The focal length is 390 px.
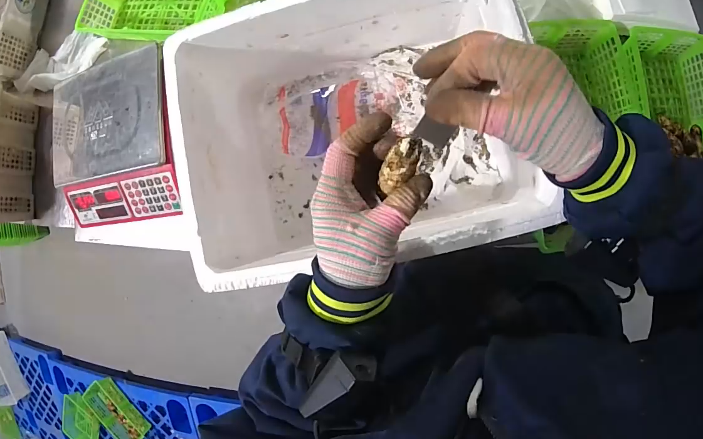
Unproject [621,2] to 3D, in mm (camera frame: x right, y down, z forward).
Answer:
(487, -363, 477)

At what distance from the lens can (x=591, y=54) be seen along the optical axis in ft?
1.778

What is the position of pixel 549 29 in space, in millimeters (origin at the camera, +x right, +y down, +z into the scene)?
(309, -281, 483)

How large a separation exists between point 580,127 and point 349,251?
17.4 centimetres

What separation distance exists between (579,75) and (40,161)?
1189mm

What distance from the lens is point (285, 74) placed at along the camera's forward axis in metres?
0.586

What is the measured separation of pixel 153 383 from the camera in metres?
1.536

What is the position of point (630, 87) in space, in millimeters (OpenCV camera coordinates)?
(467, -200, 488)

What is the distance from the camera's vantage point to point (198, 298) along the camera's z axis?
4.786 feet

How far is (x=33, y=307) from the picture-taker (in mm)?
1491

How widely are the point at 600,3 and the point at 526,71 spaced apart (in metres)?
0.559

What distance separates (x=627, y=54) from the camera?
47.6cm

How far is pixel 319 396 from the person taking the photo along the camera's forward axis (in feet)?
0.861

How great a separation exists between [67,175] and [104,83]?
0.632ft

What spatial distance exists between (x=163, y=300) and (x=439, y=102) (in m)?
1.534

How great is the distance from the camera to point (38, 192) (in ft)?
2.351

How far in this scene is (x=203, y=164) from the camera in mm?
433
